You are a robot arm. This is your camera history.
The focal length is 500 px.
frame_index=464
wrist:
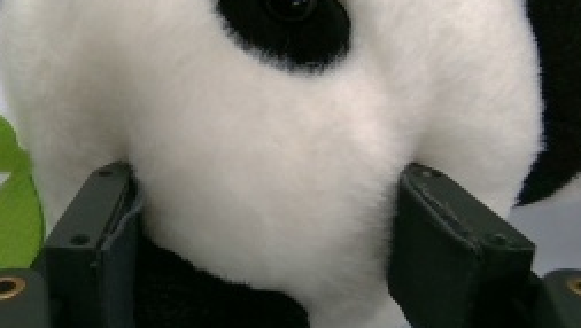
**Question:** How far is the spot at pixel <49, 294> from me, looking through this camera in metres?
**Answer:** 0.066 meters

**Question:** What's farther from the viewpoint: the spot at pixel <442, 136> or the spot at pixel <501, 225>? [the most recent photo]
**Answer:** the spot at pixel <442, 136>

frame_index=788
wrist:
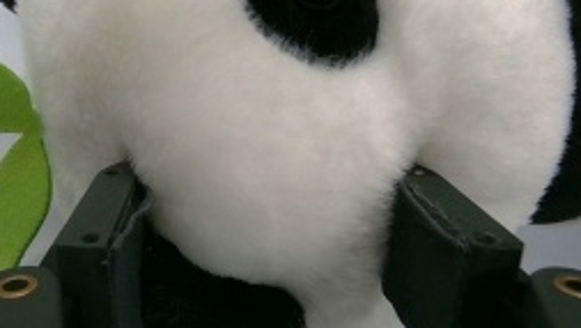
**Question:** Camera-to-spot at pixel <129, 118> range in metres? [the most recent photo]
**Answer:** 0.103 meters

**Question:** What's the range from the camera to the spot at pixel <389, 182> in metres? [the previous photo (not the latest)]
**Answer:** 0.101 meters

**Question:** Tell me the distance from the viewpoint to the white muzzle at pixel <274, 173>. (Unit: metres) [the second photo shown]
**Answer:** 0.110 meters

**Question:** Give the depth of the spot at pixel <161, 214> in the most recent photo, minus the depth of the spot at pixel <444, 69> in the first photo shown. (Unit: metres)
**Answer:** -0.021 meters

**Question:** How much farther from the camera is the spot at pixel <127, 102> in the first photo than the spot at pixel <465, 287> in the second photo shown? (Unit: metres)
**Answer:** 0.034 meters

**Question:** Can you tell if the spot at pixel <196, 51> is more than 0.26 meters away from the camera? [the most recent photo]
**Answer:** no

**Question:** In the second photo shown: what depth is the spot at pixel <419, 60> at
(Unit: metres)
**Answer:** 0.113 meters

